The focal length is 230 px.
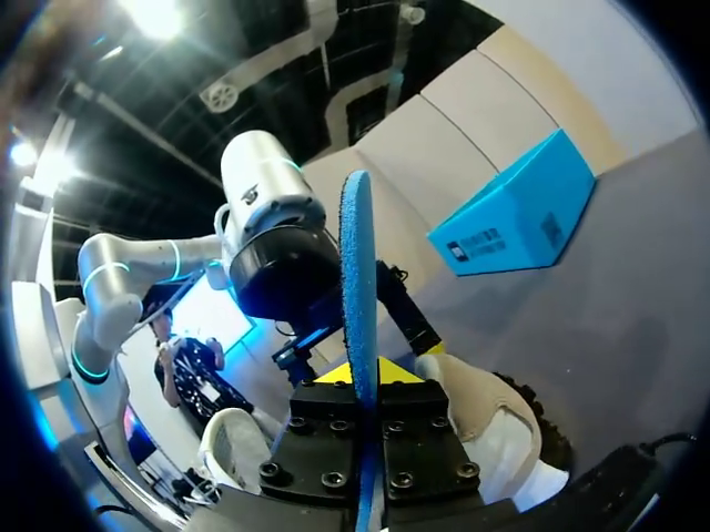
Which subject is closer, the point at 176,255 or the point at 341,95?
the point at 176,255

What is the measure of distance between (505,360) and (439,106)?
215.7cm

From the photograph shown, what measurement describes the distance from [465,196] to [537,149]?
4.759 feet

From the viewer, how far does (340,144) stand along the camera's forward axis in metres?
5.170

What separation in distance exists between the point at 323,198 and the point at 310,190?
151.7cm

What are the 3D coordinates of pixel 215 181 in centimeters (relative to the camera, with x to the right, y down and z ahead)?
(-322.8, -191.7, 382.3)

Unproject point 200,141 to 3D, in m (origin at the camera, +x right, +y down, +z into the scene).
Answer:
(-3.090, -2.392, 2.887)

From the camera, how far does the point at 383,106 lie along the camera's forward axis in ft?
14.975

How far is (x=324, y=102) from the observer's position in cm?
383.6

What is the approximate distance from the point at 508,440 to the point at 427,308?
0.522 metres

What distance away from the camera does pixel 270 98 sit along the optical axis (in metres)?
3.096

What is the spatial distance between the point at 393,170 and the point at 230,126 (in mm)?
3550

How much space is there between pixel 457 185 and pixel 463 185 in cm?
4.8

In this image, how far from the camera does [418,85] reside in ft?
13.482

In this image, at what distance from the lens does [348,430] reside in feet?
0.212

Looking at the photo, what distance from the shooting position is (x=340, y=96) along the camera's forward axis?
3.880 metres

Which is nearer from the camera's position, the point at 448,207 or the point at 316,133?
the point at 448,207

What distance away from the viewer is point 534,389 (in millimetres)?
147

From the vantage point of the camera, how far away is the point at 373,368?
3.09 inches

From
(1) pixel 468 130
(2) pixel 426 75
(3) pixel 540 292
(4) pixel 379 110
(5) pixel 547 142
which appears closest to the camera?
(3) pixel 540 292

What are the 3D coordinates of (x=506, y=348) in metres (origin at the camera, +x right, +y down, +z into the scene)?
(0.156, 0.087, 0.226)

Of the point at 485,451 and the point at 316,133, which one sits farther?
the point at 316,133

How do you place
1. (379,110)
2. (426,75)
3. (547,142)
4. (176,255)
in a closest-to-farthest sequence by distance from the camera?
(547,142)
(176,255)
(426,75)
(379,110)
